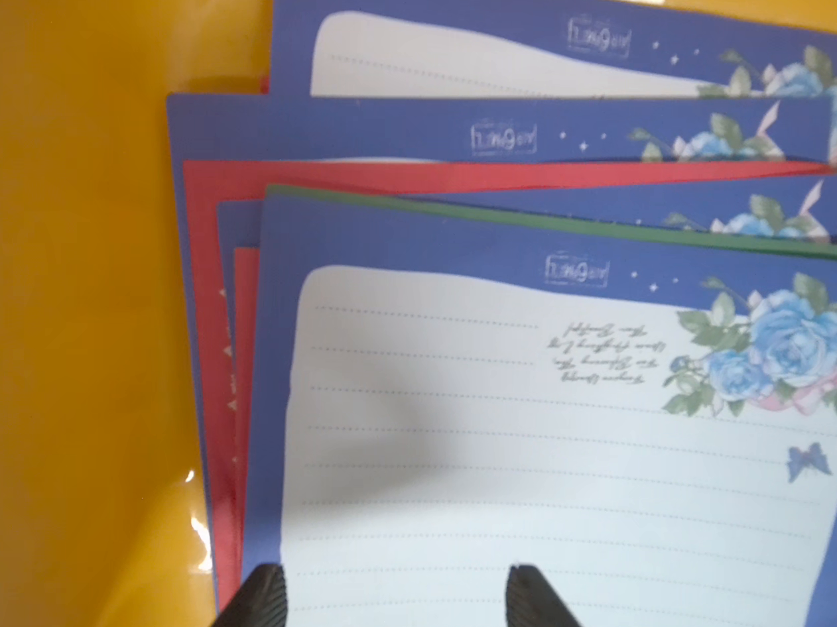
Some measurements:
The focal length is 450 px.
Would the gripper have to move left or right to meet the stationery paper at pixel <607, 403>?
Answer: right
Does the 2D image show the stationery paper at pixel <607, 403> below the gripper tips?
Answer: no
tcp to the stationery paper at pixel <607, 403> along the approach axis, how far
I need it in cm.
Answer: 3.8 cm
